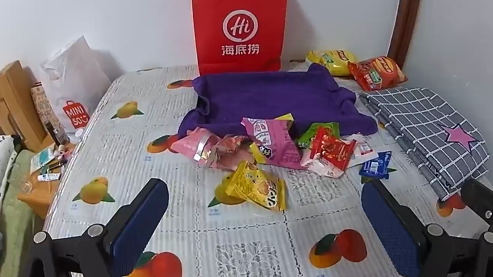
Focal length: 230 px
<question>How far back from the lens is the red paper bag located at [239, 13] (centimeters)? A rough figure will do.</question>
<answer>It's 51 centimeters away.</answer>
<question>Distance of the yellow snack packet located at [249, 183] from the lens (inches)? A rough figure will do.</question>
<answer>The depth is 12 inches.</answer>
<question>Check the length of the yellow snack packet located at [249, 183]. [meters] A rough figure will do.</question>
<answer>Around 0.08 meters, longest side.</answer>
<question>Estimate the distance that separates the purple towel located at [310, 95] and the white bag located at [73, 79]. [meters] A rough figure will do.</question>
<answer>Around 0.65 meters.</answer>
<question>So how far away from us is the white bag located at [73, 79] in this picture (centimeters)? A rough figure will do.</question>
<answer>Maybe 47 centimeters.</answer>
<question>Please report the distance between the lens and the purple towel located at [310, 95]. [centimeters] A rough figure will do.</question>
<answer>Somewhere near 57 centimeters.</answer>
